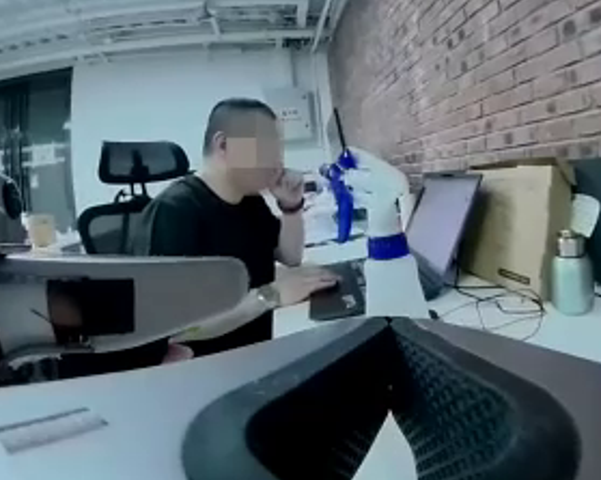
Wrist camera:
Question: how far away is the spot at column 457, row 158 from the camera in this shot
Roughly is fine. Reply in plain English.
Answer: Approximately 1.0 m.

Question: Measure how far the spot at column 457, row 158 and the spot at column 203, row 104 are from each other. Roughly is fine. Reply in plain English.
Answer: About 2.9 m.

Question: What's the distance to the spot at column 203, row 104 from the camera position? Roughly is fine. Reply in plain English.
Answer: I'd estimate 3.2 m.

